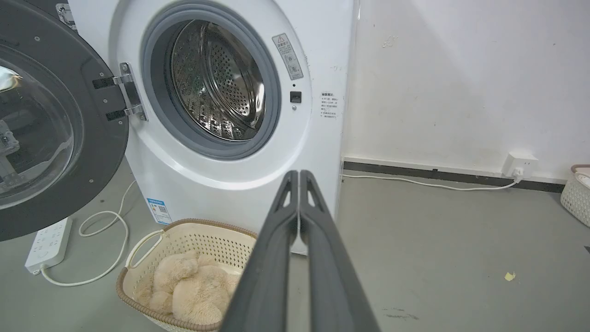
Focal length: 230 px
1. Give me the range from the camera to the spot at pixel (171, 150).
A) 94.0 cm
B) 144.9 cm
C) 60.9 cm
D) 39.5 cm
C
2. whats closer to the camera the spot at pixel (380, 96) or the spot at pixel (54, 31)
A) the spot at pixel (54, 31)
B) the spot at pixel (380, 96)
A
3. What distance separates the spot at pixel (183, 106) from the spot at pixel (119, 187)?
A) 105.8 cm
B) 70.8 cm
B
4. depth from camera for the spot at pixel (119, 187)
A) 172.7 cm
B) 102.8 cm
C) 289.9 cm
B
